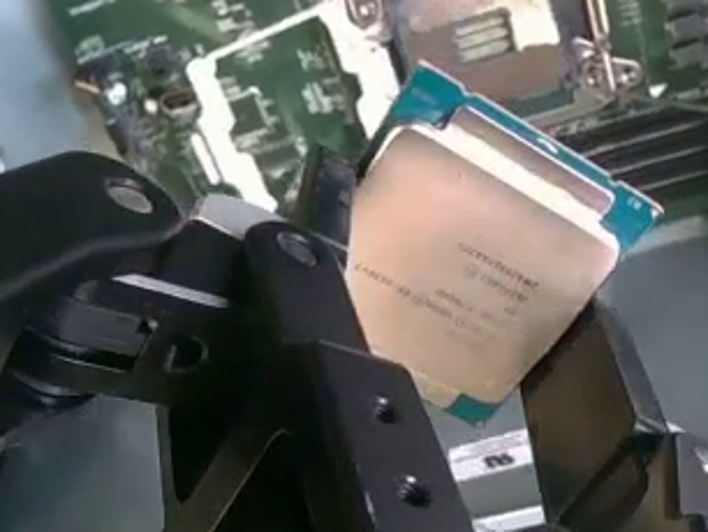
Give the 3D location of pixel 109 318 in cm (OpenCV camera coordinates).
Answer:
(-2.6, 0.6, 10.1)

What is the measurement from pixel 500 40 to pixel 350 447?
26.5 centimetres

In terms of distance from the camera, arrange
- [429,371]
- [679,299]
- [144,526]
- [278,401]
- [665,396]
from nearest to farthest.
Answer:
[278,401] → [429,371] → [665,396] → [144,526] → [679,299]

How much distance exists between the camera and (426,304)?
0.147m

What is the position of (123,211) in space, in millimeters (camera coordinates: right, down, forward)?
(-25, -6, 102)

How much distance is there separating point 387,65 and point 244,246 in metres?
0.222

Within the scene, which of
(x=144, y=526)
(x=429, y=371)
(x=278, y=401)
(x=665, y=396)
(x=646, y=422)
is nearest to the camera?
(x=278, y=401)

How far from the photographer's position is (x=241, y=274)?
11.0 centimetres

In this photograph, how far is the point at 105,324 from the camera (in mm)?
101

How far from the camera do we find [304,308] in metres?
0.102

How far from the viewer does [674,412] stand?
0.265 m

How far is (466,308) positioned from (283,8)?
8.13 inches

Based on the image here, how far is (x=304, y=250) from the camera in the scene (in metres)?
0.115

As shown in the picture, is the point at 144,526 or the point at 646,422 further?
the point at 144,526

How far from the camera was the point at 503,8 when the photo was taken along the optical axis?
31.5cm

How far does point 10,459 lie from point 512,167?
298mm

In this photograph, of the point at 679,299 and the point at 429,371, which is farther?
the point at 679,299

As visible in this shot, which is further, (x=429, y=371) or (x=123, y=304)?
(x=429, y=371)

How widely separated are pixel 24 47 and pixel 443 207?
10.43 inches

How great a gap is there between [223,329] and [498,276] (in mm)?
54

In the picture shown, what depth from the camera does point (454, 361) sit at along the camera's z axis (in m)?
0.153

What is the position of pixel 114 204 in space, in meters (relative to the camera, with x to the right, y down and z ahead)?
(-0.026, -0.007, 0.102)

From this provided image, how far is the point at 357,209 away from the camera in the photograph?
0.140m
